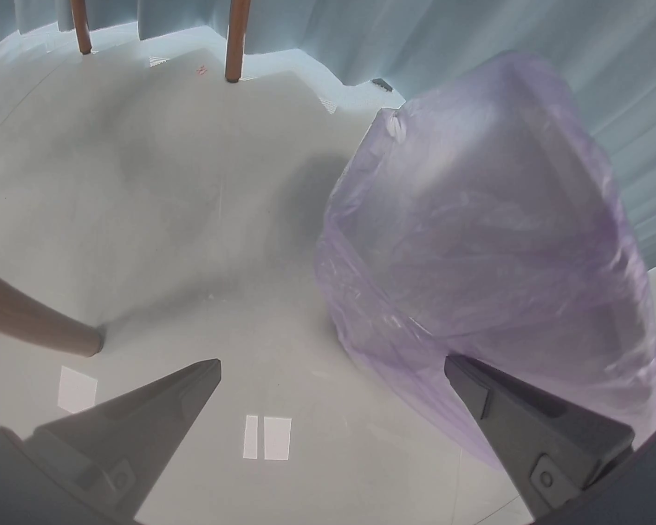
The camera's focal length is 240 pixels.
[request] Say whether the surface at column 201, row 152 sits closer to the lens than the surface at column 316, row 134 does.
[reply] yep
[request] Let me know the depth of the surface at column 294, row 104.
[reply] approx. 34.9 cm
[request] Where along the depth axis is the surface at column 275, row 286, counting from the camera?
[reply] approx. 24.8 cm
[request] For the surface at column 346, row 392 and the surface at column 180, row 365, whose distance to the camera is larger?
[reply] the surface at column 346, row 392
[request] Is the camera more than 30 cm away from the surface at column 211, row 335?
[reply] nope
